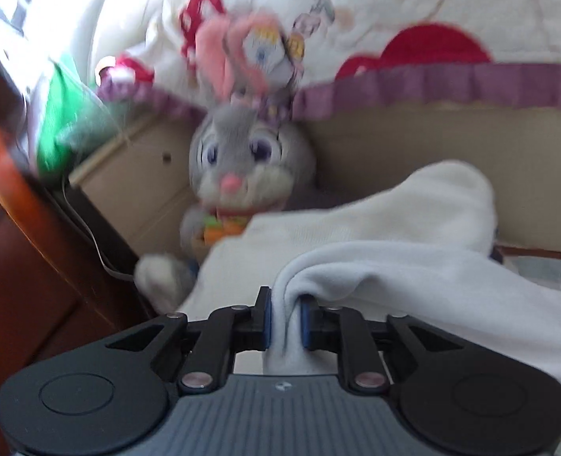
I want to know how far pixel (245, 208) is from the camera. No need to be exact. Tell me briefly.
It's about 46 centimetres away.
How far off is pixel (263, 107) from whoever took this picture? No need to be exact. Tell me briefly.
47 centimetres from the camera.
the depth at pixel (219, 321)? No need to be exact. Tell me briefly.
9 centimetres, roughly.
